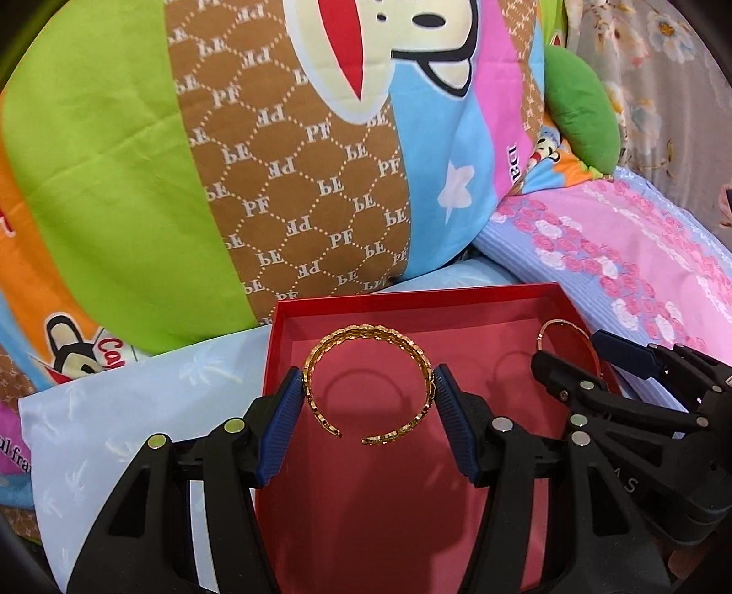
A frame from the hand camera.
Q: Say whether the spot at (233, 223) is located less than 280 mm from the camera that shot this. Return a boolean.
A: True
Q: Say how much deeper the spot at (416, 150) sits than the spot at (397, 451).
A: It's 26 mm farther away.
Q: Is it the spot at (493, 135) or the spot at (198, 271) that's farther from the camera?
A: The spot at (493, 135) is further.
Q: I need the depth offset of the spot at (417, 177) relative to the spot at (246, 233), please.
A: Around 28 mm deeper.
